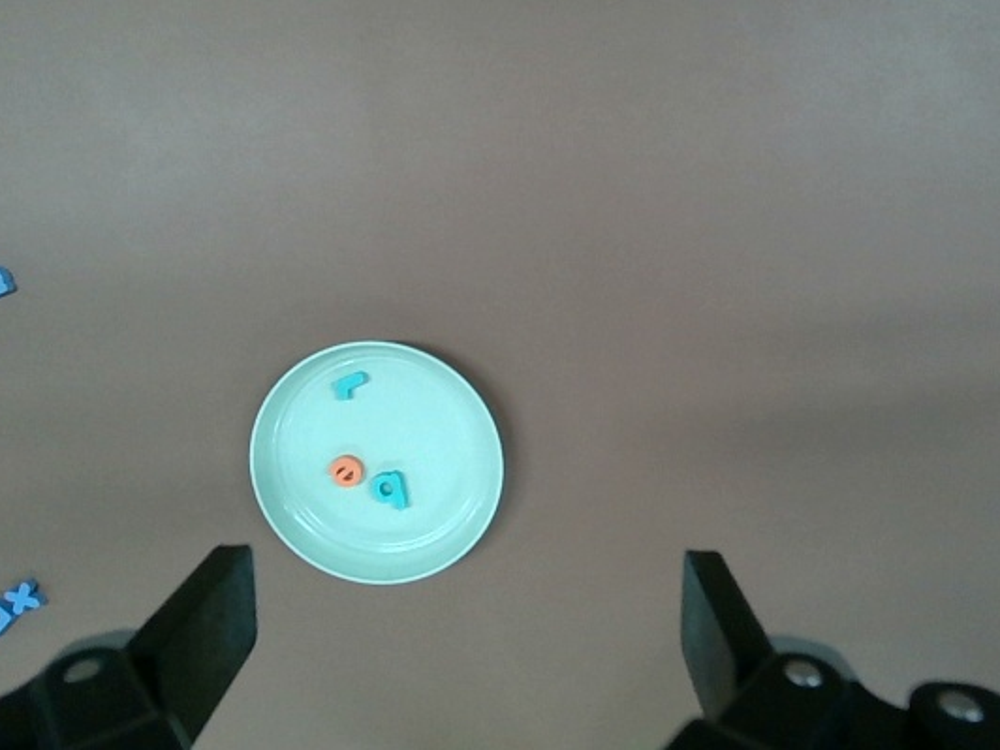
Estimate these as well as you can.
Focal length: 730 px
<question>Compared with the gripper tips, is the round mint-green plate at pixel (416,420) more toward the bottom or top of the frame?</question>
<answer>top</answer>
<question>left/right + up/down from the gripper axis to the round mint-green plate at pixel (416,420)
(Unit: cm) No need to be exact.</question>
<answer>left by 7cm / down by 8cm</answer>
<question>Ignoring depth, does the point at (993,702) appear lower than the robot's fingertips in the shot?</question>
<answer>yes</answer>
